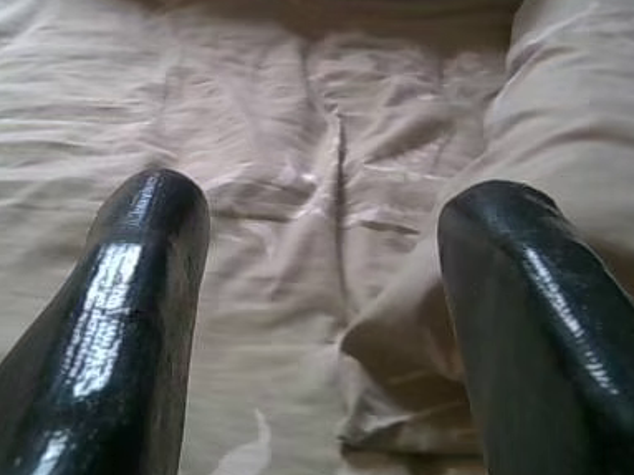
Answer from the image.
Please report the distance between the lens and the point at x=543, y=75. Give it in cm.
49.4
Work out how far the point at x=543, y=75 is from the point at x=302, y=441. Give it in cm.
32.2
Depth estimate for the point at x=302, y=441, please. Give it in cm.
34.2
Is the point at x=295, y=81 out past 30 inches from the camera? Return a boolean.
False
